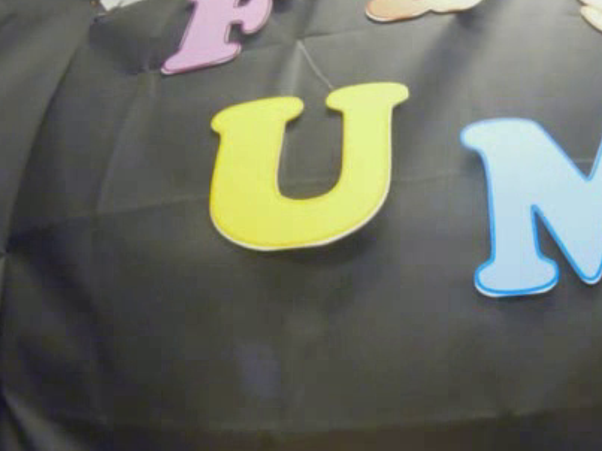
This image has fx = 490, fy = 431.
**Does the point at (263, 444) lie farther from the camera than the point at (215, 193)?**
nope

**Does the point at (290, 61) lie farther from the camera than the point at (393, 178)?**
yep

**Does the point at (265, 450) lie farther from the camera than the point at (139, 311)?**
nope

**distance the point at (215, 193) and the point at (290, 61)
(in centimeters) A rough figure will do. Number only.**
34

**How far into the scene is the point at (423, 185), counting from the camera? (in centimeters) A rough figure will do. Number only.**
73

